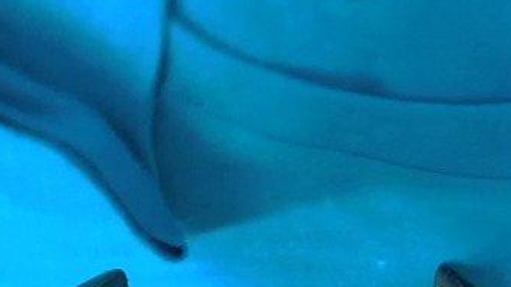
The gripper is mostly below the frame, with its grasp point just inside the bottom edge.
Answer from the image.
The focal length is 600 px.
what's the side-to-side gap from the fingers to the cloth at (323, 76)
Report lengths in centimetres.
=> Right 1.0 centimeters.
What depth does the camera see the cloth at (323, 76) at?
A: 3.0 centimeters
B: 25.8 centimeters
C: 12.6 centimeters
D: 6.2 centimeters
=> C
